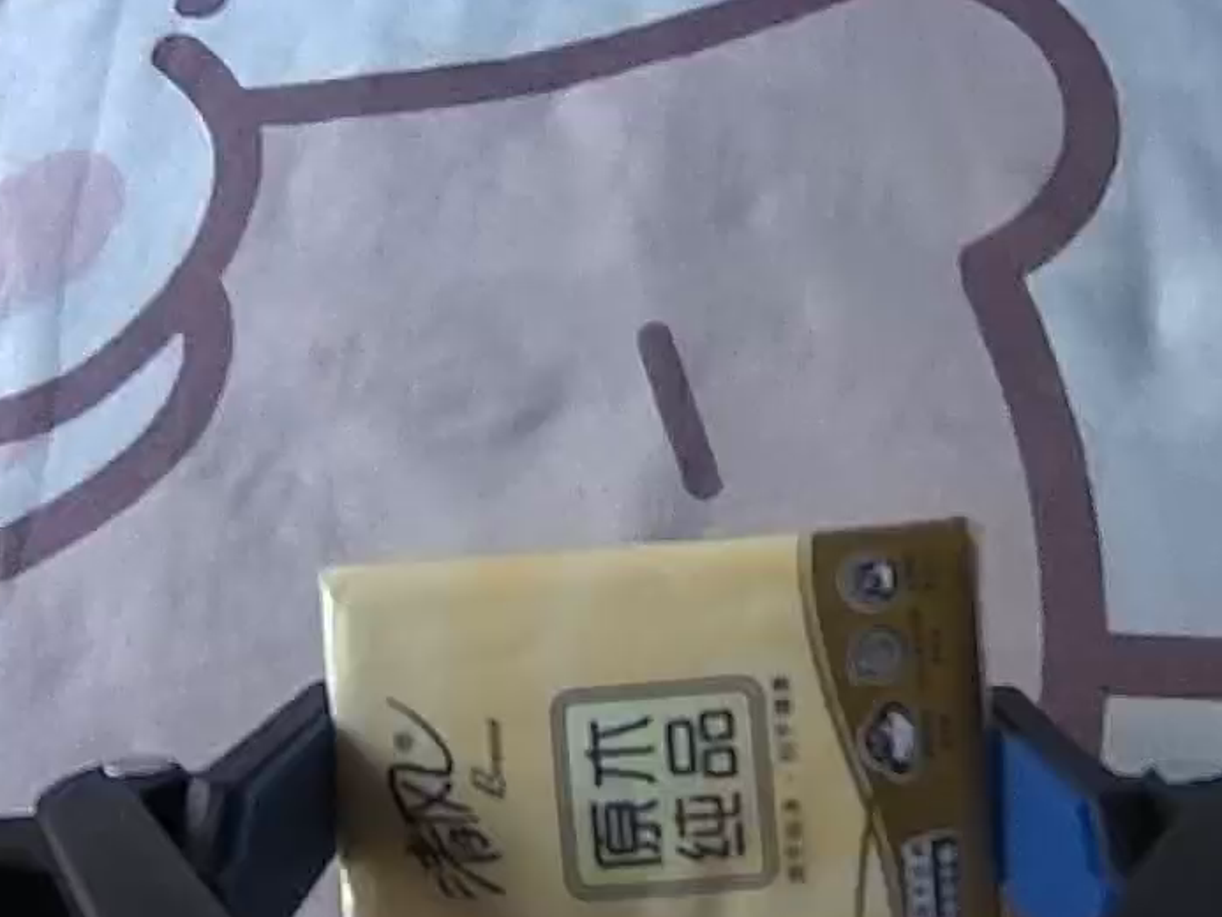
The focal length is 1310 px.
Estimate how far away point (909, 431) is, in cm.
23.5
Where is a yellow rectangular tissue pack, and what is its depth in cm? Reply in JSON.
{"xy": [700, 775], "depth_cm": 12.2}
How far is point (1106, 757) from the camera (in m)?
0.210
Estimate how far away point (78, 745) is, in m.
0.230
